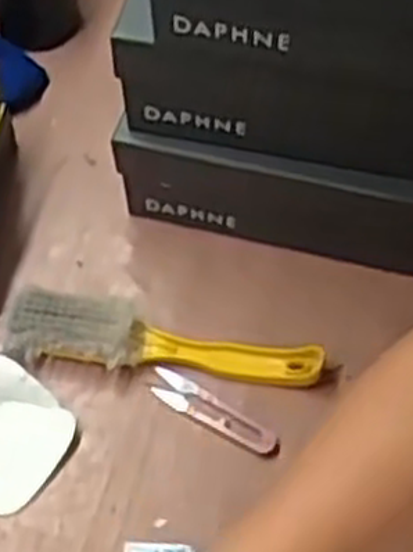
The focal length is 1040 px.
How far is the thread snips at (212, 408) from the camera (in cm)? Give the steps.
Edges: (151, 385), (277, 451)
Real size: about 10.1 cm
Size in the image = sqrt((277 - 151)^2 + (451 - 385)^2) = 142 px
Depth = focal length * real size / size in the image = 1040 * 10.1 / 142 = 74.0 cm
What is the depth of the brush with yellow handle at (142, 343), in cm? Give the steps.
Edges: (7, 319), (325, 360)
Real size: about 23.4 cm
Size in the image = sqrt((325 - 7)^2 + (360 - 319)^2) = 321 px
Depth = focal length * real size / size in the image = 1040 * 23.4 / 321 = 75.8 cm
